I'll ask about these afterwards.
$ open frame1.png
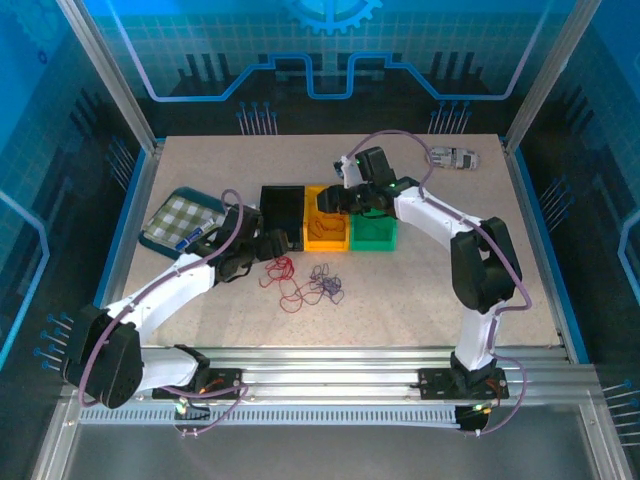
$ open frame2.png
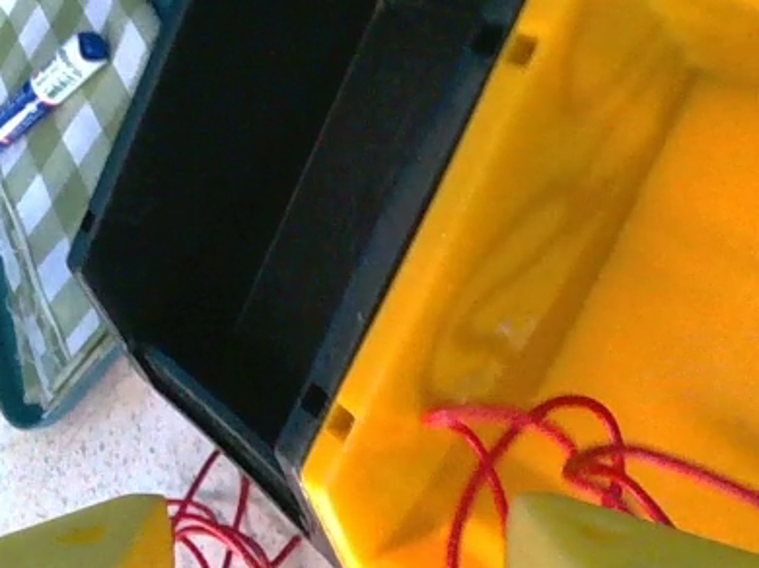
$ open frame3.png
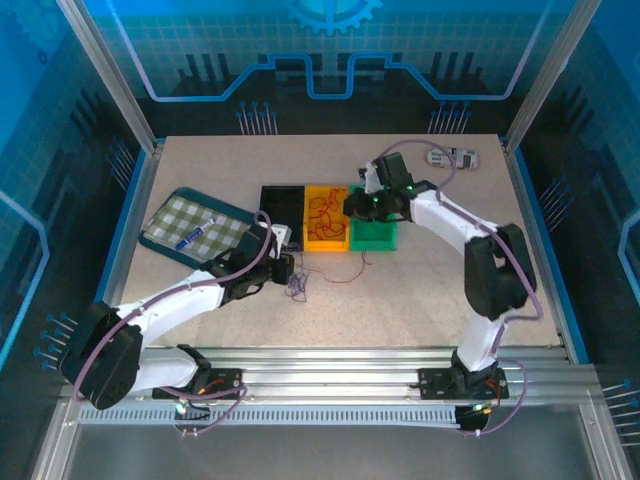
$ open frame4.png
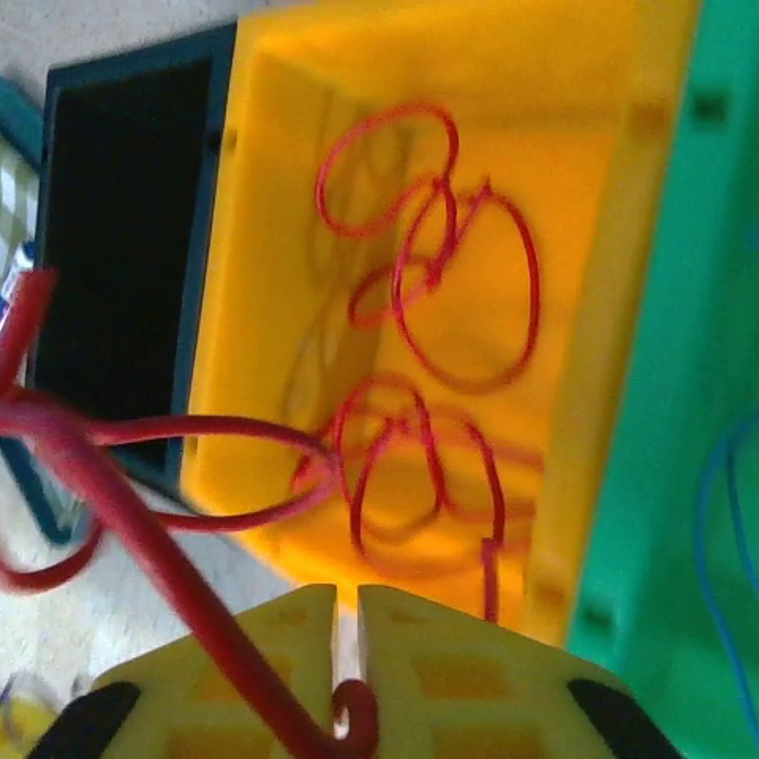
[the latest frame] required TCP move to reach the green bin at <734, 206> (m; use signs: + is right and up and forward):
[0.062, 0.054, 0.033]
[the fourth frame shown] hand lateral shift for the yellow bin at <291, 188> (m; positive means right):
-0.017
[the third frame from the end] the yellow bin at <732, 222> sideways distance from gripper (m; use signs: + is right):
0.102
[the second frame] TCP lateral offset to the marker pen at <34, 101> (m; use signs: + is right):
-0.155
